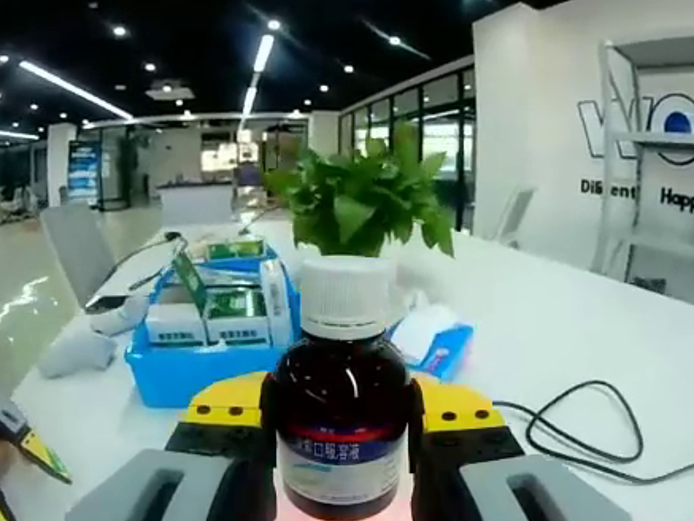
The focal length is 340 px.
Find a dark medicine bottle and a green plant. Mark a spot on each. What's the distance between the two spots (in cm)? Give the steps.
Dark medicine bottle: pixel (342, 380), depth ≈ 9.1 cm
Green plant: pixel (351, 202), depth ≈ 56.5 cm
Offset across the image ≈ 7.2 cm
Depth offset = 56.5 − 9.1 = 47.4 cm
Straight-line distance = √(offset across the image² + depth offset²) = √(7.2² + 47.4²) = 47.9 cm
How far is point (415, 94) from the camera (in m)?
4.810
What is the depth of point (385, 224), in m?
0.576
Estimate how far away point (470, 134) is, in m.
3.830
